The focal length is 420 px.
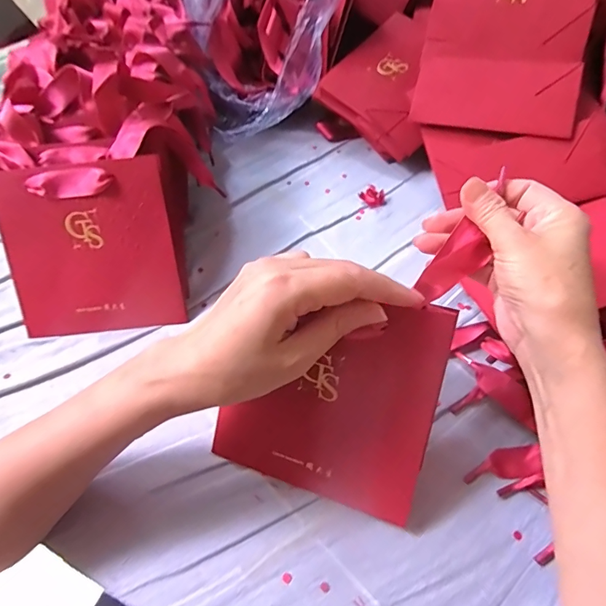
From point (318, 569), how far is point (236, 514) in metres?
0.06

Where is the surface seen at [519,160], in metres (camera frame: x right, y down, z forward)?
(0.192, -0.126, 0.370)

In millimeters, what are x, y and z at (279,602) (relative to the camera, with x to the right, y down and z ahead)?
(-14, 180, 250)

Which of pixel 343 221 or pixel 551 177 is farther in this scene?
pixel 343 221

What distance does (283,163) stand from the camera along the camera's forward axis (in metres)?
0.49

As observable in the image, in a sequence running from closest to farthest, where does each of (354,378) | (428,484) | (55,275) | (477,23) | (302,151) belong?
(354,378), (428,484), (55,275), (477,23), (302,151)

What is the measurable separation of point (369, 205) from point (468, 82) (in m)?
0.14

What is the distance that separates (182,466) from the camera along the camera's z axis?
0.971ft

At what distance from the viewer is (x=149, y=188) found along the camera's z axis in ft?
1.08

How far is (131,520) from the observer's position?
0.28 meters

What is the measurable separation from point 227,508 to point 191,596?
0.169 feet

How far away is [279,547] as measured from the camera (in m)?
0.27

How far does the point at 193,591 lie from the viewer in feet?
0.84

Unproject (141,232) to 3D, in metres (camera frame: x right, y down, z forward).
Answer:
(-0.132, -0.058, 0.340)

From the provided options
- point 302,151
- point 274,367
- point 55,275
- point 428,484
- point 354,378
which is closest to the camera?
point 274,367

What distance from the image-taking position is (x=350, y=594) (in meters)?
0.25

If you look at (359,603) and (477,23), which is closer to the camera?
(359,603)

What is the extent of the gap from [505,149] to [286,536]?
1.196ft

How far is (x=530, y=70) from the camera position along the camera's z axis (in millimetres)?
378

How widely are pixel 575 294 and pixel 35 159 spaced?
0.40 metres

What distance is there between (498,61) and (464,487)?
37.2 cm

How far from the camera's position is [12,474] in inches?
9.08

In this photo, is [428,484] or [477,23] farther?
[477,23]
